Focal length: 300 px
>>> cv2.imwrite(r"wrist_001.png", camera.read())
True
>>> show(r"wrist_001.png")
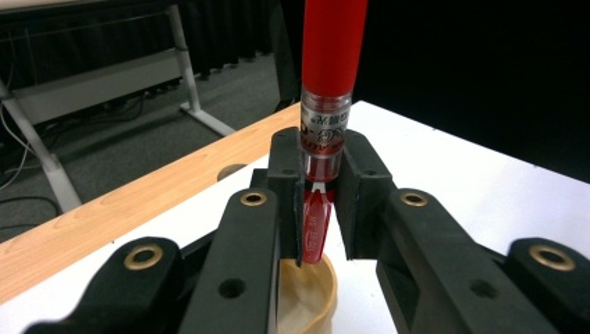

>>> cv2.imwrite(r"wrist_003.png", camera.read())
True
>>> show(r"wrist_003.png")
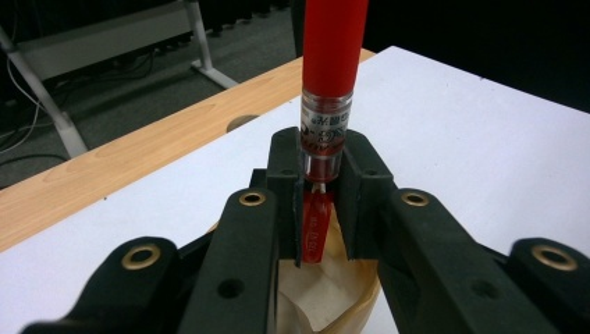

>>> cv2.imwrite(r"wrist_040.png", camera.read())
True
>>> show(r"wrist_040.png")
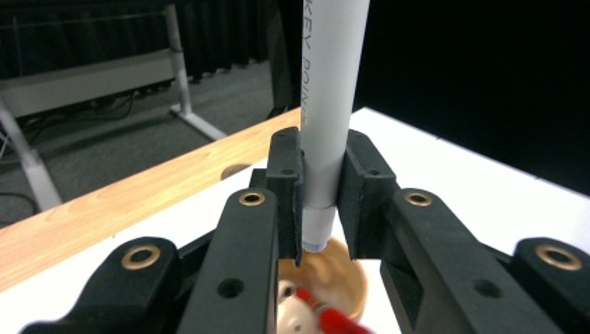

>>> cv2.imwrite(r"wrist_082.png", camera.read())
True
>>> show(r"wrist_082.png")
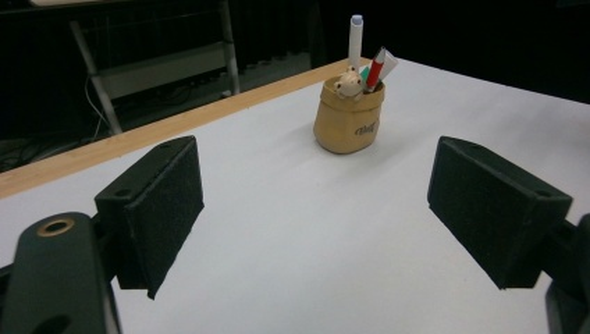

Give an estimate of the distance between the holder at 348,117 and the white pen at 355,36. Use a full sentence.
The distance from the holder at 348,117 to the white pen at 355,36 is 8.7 cm.
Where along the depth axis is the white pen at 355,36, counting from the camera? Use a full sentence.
The estimated depth of the white pen at 355,36 from the camera is 31.5 cm.
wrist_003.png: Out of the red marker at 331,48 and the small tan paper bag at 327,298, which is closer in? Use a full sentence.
Of the red marker at 331,48 and the small tan paper bag at 327,298, nearest the camera position is the red marker.
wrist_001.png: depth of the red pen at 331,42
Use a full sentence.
The camera's distance to the red pen at 331,42 comes out to 7.1 cm.
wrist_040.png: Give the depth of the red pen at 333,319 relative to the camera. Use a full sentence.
The camera is separated from the red pen at 333,319 by 11.9 cm.
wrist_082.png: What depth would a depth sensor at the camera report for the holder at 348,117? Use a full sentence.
Looking through the camera, the holder at 348,117 is about 35.1 cm away.
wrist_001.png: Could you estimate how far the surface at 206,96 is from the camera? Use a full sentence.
Seen from the camera, the surface at 206,96 lies at a depth of 202.3 cm.
